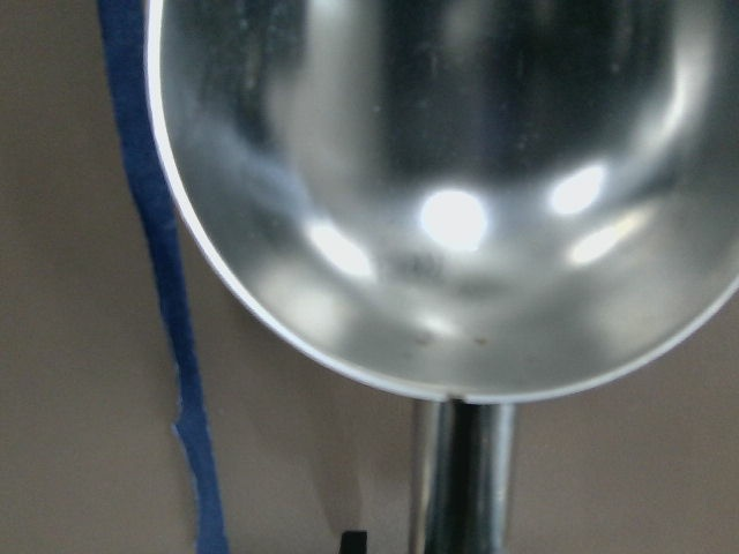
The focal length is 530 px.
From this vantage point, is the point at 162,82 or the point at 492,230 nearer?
the point at 162,82

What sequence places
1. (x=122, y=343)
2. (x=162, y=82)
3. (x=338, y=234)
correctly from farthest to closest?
1. (x=122, y=343)
2. (x=338, y=234)
3. (x=162, y=82)

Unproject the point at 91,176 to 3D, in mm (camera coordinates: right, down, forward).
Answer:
(-64, -23, 122)

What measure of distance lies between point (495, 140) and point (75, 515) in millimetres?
155

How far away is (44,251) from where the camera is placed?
12.7cm

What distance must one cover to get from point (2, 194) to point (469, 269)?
0.108 meters

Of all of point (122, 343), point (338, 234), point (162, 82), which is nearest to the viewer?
point (162, 82)

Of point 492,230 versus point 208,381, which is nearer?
point 492,230

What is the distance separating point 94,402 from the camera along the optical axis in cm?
14.2

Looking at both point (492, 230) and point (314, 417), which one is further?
point (314, 417)

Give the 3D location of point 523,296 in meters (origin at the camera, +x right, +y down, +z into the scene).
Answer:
(0.032, 0.004, 0.111)

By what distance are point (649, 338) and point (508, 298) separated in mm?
27

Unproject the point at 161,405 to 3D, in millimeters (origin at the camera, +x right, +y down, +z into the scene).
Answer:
(-56, 35, 142)

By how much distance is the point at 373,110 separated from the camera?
0.116 meters

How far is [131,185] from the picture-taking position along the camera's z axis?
12.3cm

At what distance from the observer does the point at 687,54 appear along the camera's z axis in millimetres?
106

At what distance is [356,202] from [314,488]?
0.283ft

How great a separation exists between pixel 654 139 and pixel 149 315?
12.2 centimetres

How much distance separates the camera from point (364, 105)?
4.53 inches

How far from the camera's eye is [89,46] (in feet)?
0.370

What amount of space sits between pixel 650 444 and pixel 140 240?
14.7 centimetres

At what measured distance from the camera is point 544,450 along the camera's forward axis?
15.0 cm

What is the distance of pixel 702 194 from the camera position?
104 millimetres
